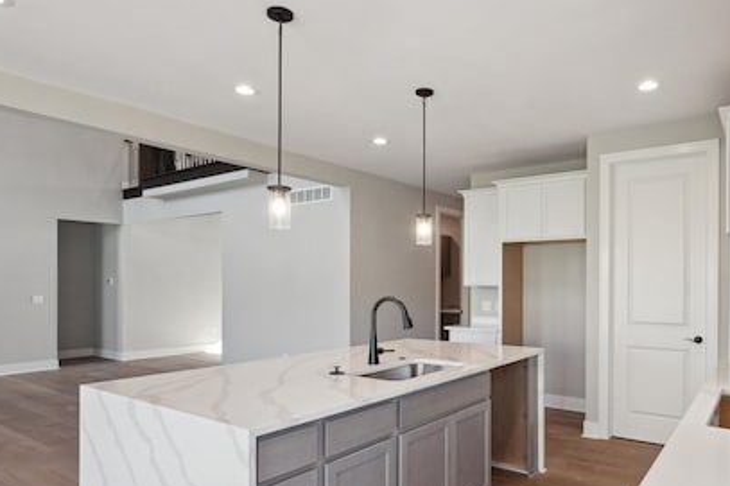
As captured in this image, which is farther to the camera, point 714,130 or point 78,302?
point 78,302

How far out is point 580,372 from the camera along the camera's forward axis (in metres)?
5.01

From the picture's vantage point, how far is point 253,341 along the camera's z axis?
7.34 m

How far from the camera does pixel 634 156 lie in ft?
13.1

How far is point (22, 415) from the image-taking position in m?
5.60

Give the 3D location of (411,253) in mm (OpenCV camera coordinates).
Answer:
(652, 155, 6709)

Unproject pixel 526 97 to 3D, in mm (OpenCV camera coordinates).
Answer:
(1160, -1022, 3578)

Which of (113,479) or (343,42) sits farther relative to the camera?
(343,42)

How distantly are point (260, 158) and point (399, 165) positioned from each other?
1519mm

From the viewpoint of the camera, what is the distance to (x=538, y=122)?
13.4 feet

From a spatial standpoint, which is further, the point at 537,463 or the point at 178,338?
the point at 178,338

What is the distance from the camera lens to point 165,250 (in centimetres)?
1009

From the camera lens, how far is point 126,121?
4.15 meters

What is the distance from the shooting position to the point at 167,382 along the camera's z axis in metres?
2.35

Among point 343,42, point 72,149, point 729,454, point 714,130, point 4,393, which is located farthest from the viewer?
point 72,149

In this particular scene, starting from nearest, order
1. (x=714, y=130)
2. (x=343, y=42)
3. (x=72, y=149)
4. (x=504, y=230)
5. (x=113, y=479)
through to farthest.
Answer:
(x=113, y=479) < (x=343, y=42) < (x=714, y=130) < (x=504, y=230) < (x=72, y=149)

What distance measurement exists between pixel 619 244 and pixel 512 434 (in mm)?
1846

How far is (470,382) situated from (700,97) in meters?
2.60

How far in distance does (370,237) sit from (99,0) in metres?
3.87

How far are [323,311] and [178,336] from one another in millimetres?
4967

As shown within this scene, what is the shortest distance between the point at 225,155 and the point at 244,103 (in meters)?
0.90

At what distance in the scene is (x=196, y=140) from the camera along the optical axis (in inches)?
182

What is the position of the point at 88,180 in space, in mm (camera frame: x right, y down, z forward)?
(-4379, -960, 9331)
